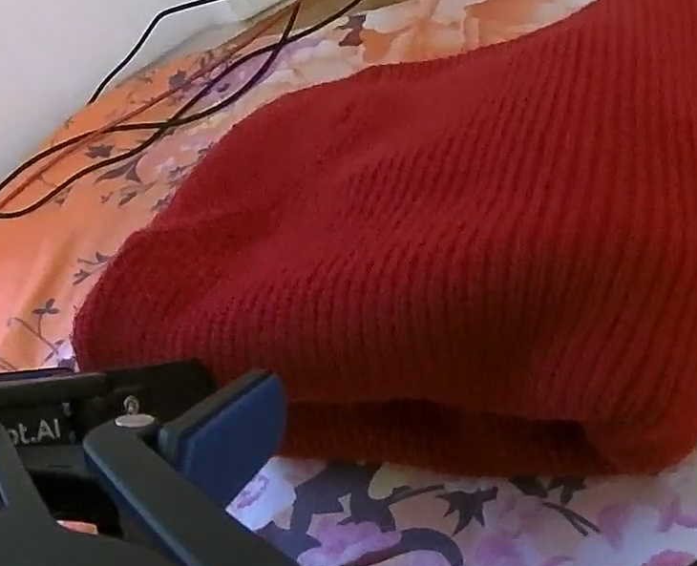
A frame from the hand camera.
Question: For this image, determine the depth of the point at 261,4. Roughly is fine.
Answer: around 67 cm

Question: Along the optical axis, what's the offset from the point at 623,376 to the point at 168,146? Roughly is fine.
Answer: around 38 cm

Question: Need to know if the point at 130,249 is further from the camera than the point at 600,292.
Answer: yes

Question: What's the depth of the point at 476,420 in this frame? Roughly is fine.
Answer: around 23 cm

